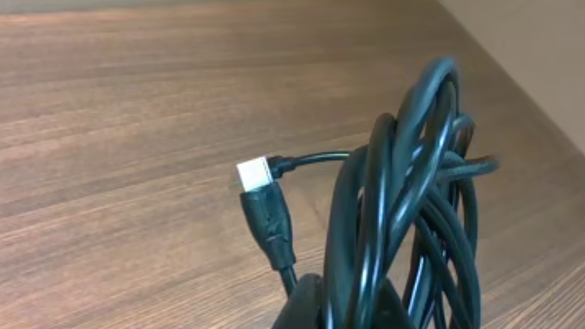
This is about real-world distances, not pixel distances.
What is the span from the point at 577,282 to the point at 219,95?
46.8 cm

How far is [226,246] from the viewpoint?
0.484 metres

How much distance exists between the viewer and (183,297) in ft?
1.460

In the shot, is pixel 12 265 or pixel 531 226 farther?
pixel 531 226

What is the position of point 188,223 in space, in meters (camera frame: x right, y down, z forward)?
(-0.090, 0.051, 0.487)

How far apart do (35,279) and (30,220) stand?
0.050 metres

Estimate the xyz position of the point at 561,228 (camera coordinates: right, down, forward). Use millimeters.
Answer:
(344, 83, 654)

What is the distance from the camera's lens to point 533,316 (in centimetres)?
55.1

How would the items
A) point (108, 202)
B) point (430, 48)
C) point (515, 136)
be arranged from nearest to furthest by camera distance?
point (108, 202)
point (515, 136)
point (430, 48)

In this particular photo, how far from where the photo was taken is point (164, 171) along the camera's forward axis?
51.1cm

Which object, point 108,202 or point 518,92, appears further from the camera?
point 518,92

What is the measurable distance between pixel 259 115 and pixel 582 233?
44.3cm

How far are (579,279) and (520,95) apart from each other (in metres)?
0.326

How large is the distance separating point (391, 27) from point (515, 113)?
0.773 feet

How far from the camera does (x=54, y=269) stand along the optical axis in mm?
427

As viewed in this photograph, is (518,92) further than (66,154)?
Yes

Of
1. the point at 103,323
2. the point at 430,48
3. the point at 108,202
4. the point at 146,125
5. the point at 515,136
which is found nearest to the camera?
the point at 103,323

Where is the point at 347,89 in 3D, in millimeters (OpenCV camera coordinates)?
(72, -97, 676)

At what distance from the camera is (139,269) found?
447mm

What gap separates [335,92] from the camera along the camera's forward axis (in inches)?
26.21

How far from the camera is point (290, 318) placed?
0.254ft

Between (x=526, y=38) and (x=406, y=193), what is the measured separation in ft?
2.703

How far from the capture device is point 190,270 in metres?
0.460
